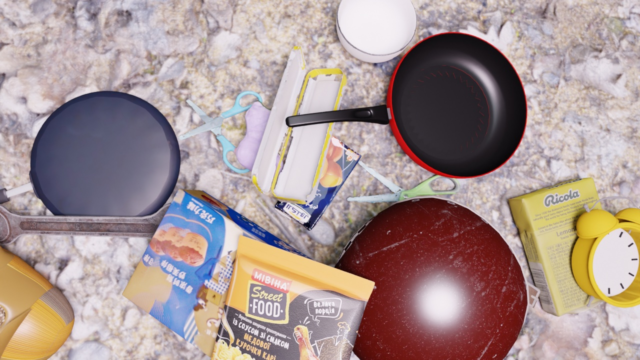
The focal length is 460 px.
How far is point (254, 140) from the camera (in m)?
0.62
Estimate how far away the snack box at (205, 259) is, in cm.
57.3
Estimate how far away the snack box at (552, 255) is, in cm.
66.9
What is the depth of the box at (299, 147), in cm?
61.6
